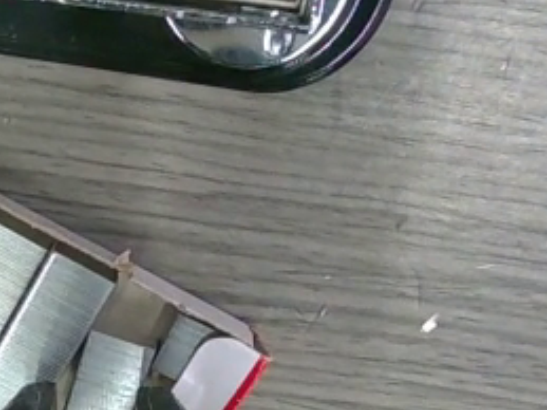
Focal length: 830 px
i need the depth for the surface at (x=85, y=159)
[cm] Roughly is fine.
14
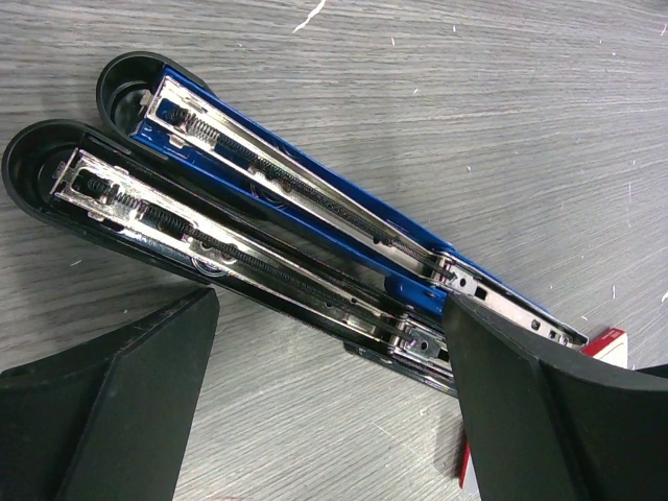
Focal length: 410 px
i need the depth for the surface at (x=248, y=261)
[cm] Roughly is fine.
14
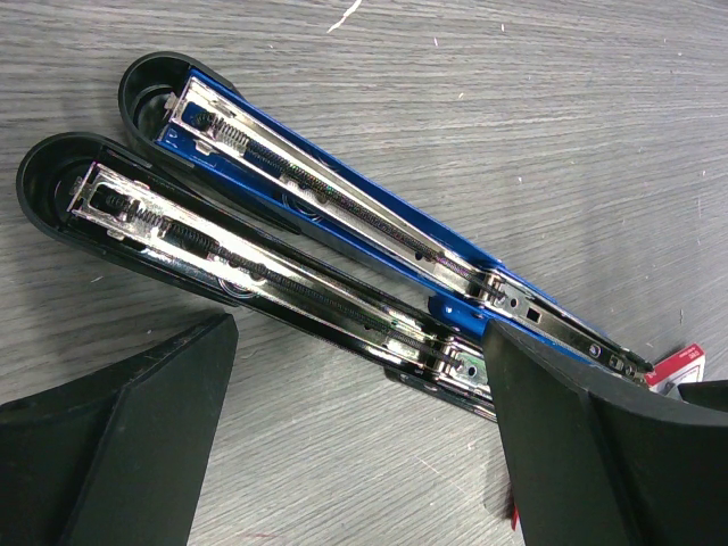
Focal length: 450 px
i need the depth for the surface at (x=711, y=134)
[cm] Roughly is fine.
33
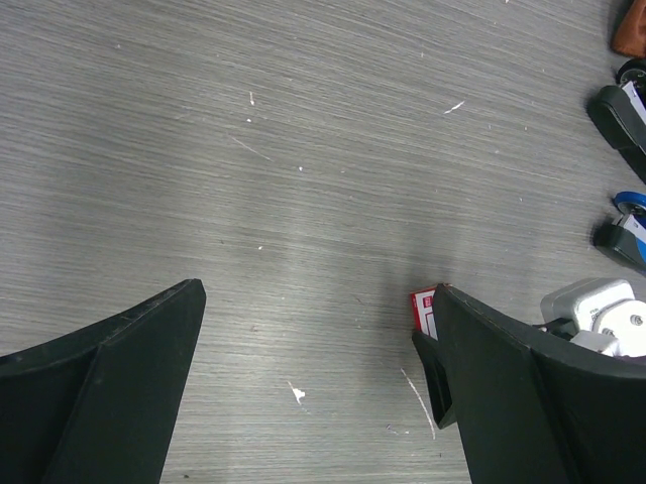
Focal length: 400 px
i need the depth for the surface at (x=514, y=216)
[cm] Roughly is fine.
39
